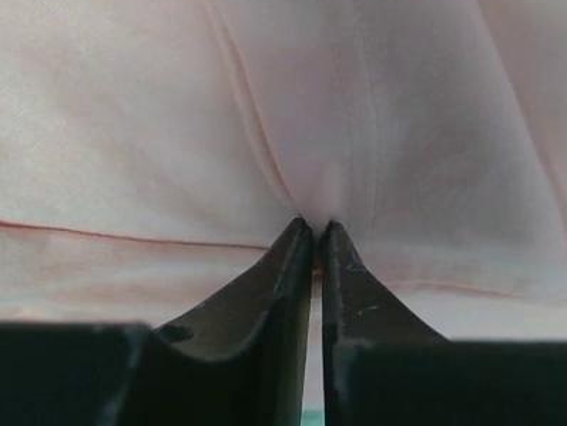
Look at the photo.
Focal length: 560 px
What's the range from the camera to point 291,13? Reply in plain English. I'd say 4.4 inches.
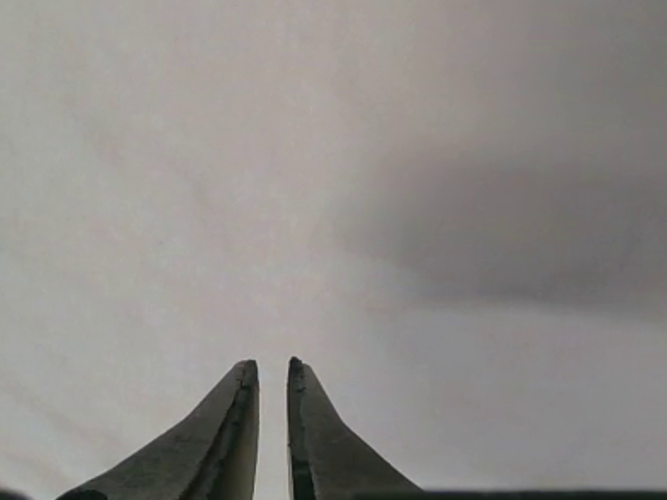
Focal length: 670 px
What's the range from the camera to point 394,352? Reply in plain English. I'd say 8.0 inches.
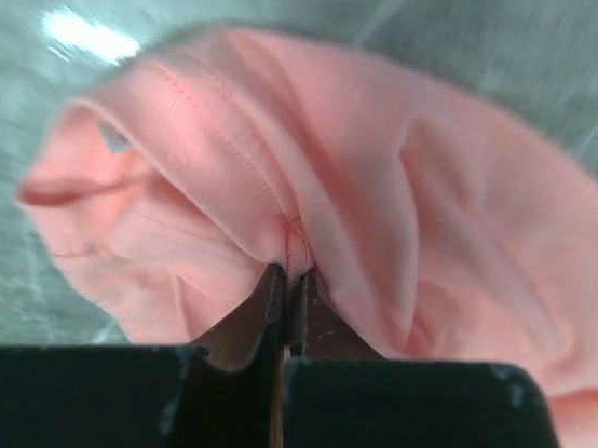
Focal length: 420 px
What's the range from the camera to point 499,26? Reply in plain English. I'd say 4.9 inches.
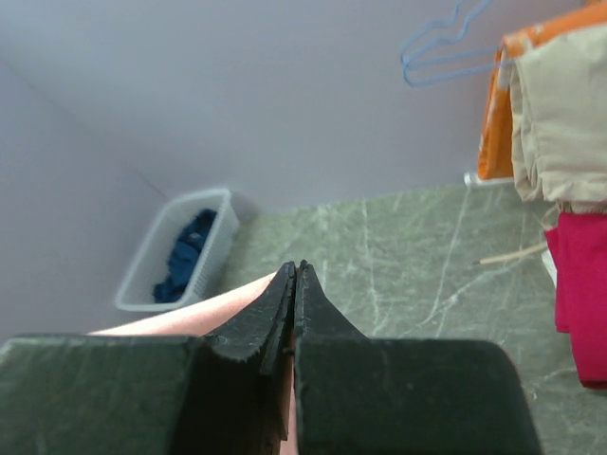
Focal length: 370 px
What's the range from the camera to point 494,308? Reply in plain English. I'd say 24.0 inches.
